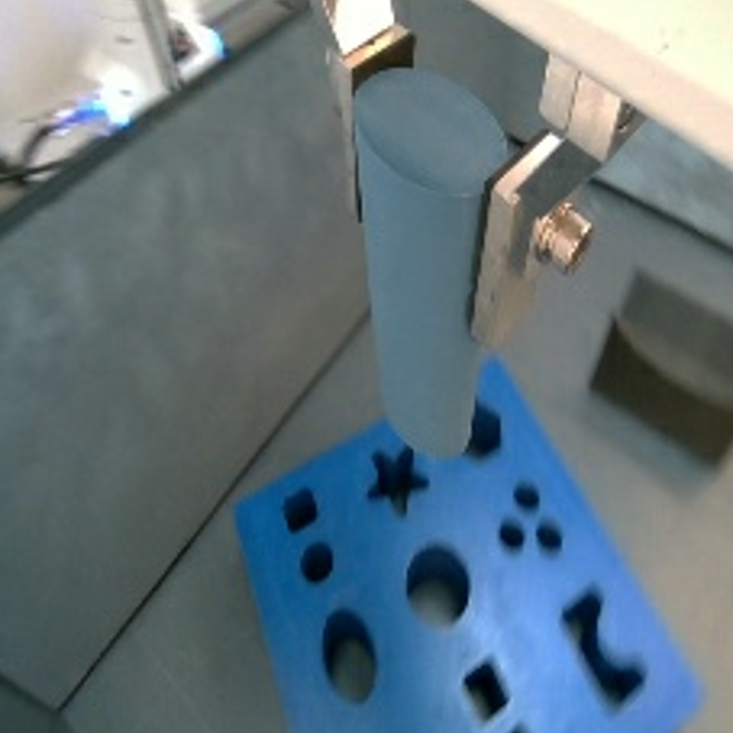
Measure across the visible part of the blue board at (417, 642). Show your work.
True size ≈ 22.5 cm
Edge pixels: (289, 714), (606, 539)
Size in the image = √((606 - 289)² + (714 - 539)²) = 362 px
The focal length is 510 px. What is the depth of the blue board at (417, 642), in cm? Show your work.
Distance from the camera = focal length × true size / size in the image = 510 × 22.5 / 362 = 31.7 cm
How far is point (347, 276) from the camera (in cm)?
50.1
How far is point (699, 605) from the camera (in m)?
0.379
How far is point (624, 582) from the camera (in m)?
0.337
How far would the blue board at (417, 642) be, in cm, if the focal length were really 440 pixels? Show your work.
Distance from the camera = focal length × true size / size in the image = 440 × 22.5 / 362 = 27.3 cm
